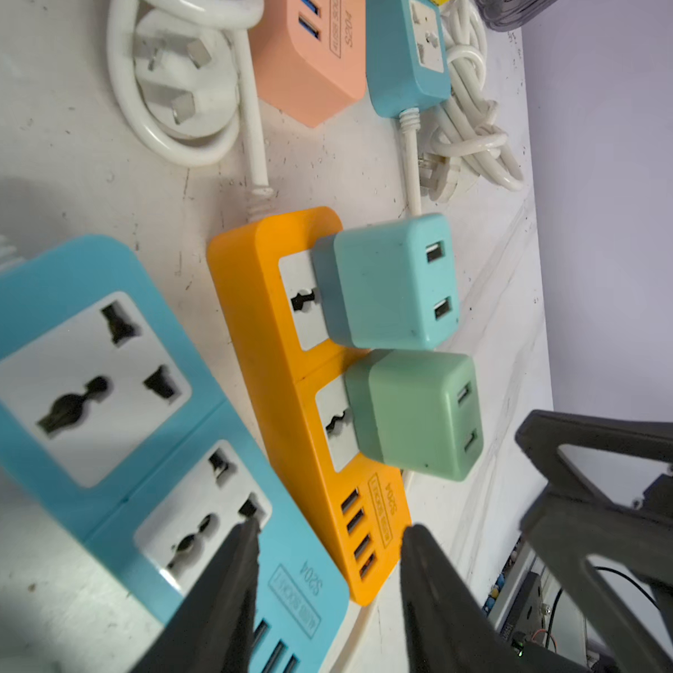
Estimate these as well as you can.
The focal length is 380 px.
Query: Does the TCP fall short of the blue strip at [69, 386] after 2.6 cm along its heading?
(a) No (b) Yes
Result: (a)
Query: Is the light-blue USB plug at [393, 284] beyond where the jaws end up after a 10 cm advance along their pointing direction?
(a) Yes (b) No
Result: (b)
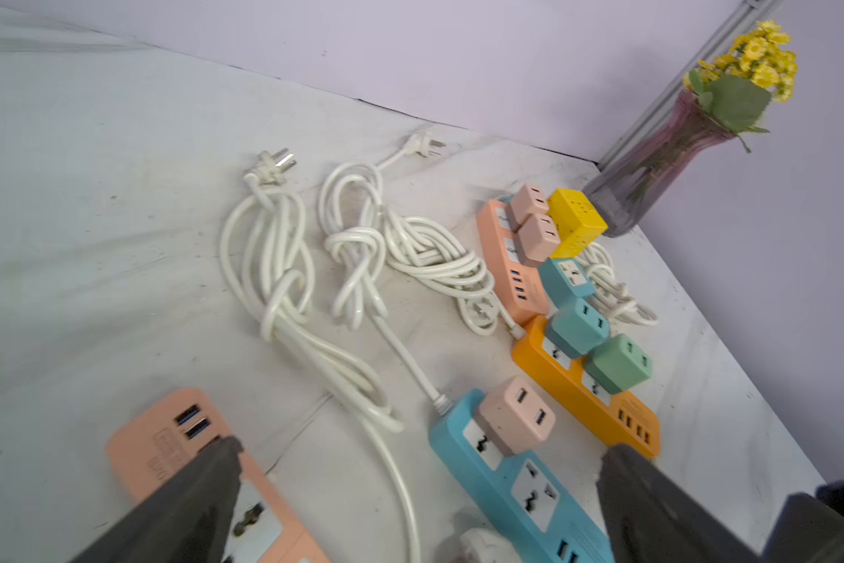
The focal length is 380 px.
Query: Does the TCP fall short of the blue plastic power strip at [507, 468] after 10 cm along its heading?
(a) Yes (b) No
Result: (a)
